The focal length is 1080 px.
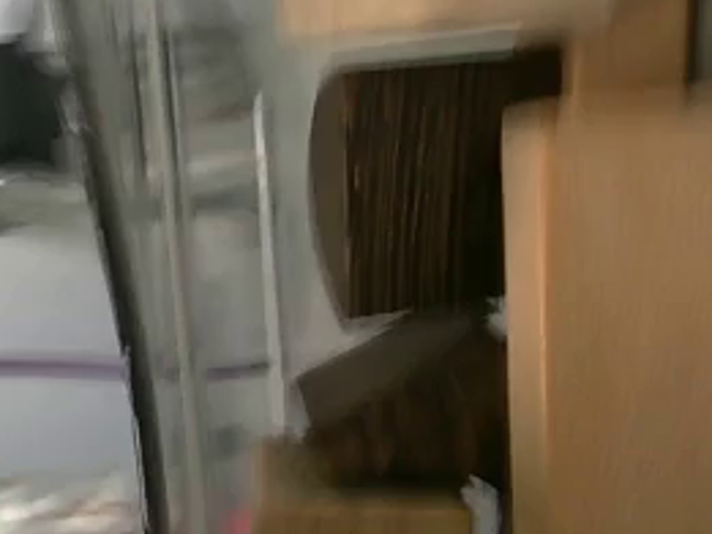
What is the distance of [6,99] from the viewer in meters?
0.482

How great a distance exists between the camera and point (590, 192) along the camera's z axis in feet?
0.438

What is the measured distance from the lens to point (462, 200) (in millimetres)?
152

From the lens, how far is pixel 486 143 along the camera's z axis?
0.150 metres

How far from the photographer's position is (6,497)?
1005mm
